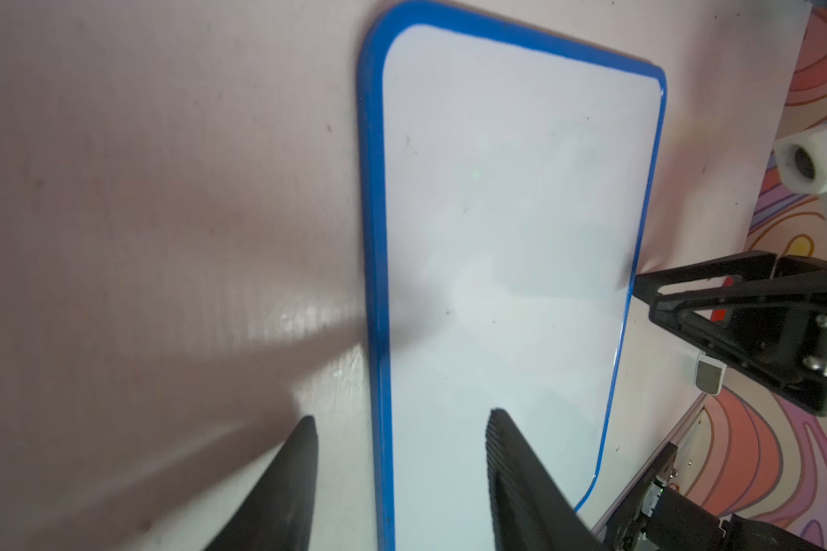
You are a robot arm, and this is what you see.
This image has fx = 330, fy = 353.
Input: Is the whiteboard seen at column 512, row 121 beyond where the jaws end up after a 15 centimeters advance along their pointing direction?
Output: no
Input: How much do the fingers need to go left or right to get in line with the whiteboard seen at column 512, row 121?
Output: The lateral move that lines the hand up with the whiteboard seen at column 512, row 121 is 5 centimeters to the right.
